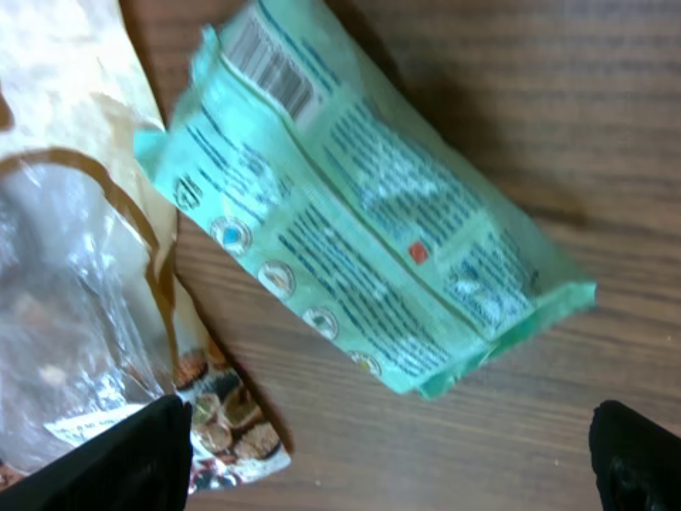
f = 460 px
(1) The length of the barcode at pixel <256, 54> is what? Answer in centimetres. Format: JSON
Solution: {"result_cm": 2.4}
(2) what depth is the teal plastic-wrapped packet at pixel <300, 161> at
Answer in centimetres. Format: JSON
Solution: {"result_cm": 12.3}
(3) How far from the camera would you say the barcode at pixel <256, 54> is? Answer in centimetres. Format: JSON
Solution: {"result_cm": 11.2}
